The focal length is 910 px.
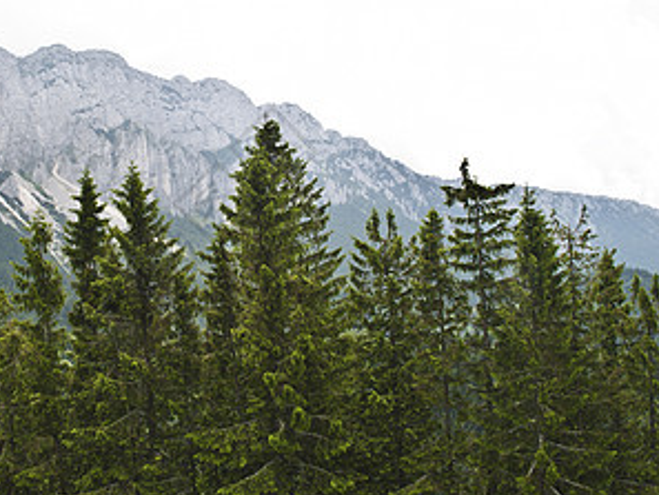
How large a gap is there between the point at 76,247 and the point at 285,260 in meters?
5.93

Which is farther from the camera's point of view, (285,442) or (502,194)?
(502,194)

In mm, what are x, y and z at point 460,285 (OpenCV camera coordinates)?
(3697, 1128, 28155)

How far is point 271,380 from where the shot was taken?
21739 mm

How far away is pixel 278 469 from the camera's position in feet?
73.8

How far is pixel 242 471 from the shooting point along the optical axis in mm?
23143

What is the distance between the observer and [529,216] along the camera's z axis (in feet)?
87.2

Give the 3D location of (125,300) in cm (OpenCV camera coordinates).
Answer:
(-543, 140, 2323)

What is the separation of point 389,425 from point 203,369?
5.71 metres

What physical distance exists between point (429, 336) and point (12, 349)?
12.2 metres

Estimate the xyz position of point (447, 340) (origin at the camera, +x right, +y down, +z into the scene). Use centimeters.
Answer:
(327, 277, 2787)

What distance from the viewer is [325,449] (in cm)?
2269

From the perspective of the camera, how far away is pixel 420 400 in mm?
26899

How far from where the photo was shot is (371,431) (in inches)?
1012

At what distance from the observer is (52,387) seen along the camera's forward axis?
24.8 meters

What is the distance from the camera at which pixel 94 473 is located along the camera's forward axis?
23.1 meters

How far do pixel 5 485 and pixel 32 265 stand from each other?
688cm

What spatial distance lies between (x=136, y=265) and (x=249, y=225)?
3.19 m

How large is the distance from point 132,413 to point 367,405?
247 inches
